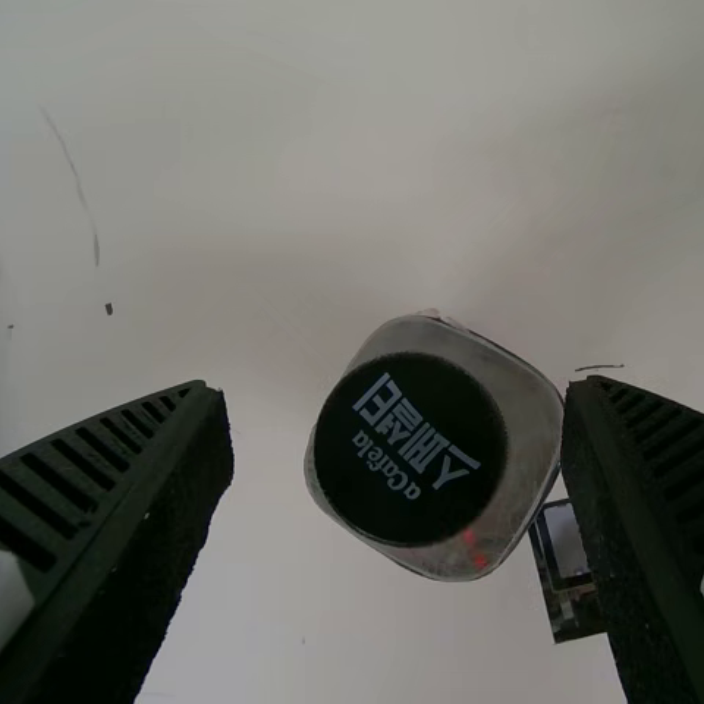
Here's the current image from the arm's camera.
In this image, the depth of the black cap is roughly 113 millimetres.
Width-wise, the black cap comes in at 38 millimetres.
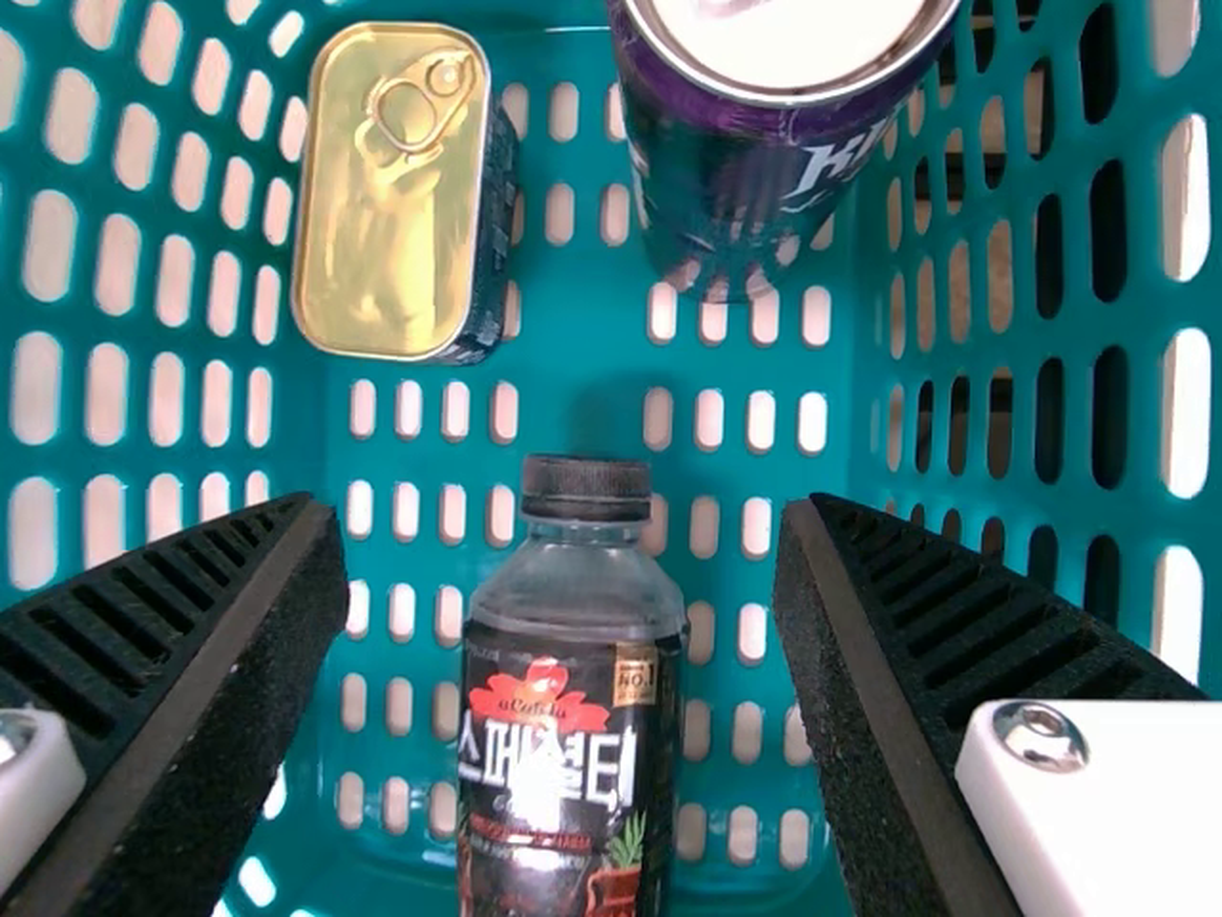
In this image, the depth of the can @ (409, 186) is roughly 225 millimetres.
